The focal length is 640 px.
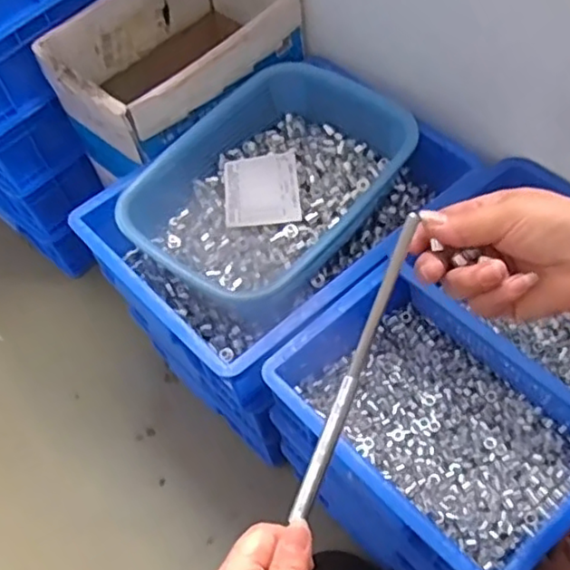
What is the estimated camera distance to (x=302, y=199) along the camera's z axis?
79.9cm

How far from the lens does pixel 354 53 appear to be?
34.72 inches

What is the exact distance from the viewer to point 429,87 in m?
0.83

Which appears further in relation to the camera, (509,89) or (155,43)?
(155,43)

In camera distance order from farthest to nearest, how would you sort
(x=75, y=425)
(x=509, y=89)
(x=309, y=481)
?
1. (x=75, y=425)
2. (x=509, y=89)
3. (x=309, y=481)

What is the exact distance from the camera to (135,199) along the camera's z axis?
78.2 cm

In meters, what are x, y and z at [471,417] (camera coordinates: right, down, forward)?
(0.202, 0.143, 0.676)

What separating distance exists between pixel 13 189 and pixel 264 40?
435 mm

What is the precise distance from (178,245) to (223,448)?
328 millimetres

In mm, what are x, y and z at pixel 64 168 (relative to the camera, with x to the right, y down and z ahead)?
(-332, -174, 1000)

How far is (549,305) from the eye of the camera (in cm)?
40.1

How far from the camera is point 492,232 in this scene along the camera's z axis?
39.6 centimetres

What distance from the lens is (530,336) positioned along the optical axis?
2.253ft

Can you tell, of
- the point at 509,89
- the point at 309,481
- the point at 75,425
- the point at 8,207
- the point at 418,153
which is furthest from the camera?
the point at 8,207

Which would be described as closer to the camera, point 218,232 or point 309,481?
point 309,481

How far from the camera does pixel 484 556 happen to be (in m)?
0.57

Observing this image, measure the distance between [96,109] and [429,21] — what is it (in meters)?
0.41

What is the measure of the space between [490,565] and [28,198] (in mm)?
797

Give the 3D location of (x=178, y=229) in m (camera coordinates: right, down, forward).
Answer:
(-0.133, -0.068, 0.816)

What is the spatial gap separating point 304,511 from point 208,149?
58.2 cm

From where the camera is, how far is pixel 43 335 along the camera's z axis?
1.06 meters

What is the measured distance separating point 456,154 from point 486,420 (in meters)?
0.32

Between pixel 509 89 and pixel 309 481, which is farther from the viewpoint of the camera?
pixel 509 89
